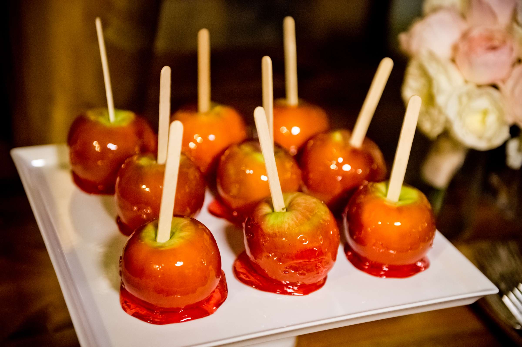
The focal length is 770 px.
[request] Estimate the distance from the camera to the pooled red candy syrup at [173, 313]. Give it in centimeters.
[reply] 54.1
[request] Given the pink rose at [434, 33] and the red candied apple at [171, 274], return the one farther from the camera.
[reply] pink rose
[request] What is the depth value of the wooden popsicle stick at [169, 182] in centimeters?
[reply] 52.8
[request] Looking at this photo, is the white serving platter farther from the camera than the white rose at [431, 90]? True or false?
[reply] false
[request] The wooden popsicle stick at [169, 182] and the white serving platter at [245, 305]: distance in centimeters?
[reply] 10.7
